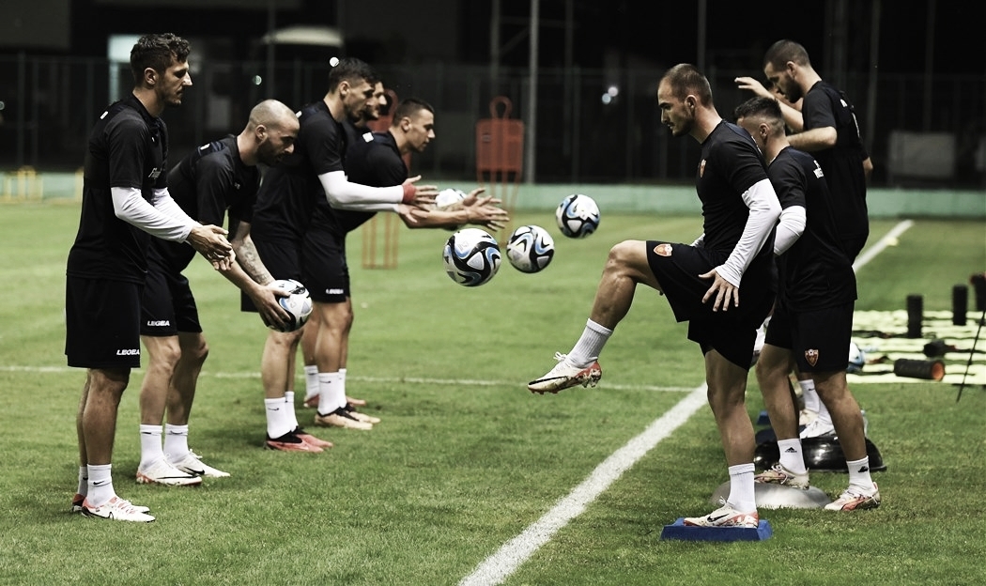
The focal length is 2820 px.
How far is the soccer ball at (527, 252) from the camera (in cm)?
1782.8
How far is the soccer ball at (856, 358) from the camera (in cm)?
2164.1
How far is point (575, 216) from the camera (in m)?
18.922
